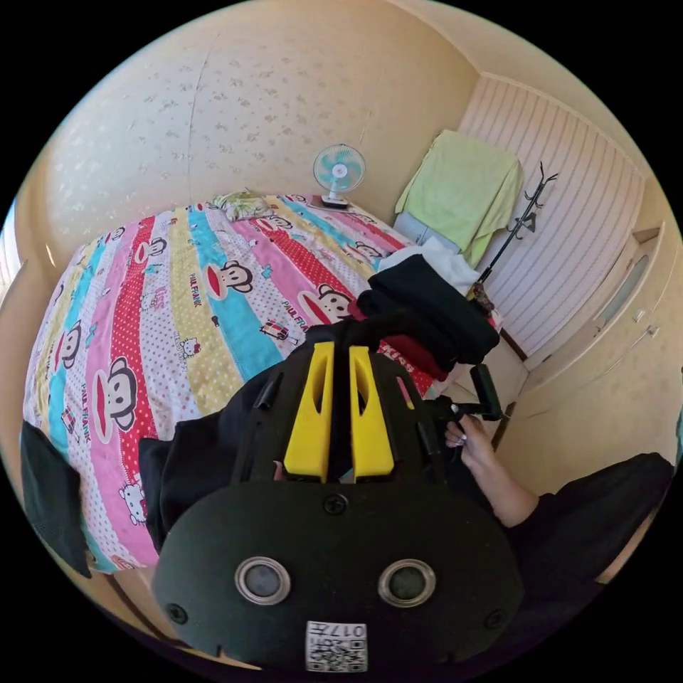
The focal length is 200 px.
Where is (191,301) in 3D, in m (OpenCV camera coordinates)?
(-0.477, -0.150, 0.500)

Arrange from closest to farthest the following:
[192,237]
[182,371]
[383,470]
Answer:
[383,470] → [182,371] → [192,237]

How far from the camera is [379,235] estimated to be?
1143 millimetres

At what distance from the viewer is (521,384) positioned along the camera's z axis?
1735 mm

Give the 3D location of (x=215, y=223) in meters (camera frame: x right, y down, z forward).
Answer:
(-0.722, -0.697, 0.839)

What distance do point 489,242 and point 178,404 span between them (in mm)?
2540

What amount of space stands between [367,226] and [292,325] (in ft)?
3.407

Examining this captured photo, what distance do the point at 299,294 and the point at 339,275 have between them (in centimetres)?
20.5

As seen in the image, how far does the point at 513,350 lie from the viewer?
6.756ft

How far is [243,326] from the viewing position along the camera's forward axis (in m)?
0.508

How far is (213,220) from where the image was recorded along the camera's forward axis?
0.863 m

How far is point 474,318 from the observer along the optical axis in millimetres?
504

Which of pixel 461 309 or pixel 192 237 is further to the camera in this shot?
pixel 192 237

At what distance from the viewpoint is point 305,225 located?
1.009m

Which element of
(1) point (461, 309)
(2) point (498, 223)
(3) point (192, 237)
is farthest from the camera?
(2) point (498, 223)

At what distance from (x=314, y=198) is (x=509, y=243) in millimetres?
2055

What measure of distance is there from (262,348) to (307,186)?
164.2 cm

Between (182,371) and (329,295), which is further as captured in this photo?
(329,295)

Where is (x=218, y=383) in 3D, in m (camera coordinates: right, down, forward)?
(-0.283, 0.075, 0.388)

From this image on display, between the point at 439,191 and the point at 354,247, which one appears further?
the point at 439,191

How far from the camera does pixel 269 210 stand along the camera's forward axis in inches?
39.84

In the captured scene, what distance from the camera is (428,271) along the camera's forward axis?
60.9cm

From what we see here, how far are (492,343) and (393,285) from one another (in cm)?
34.0
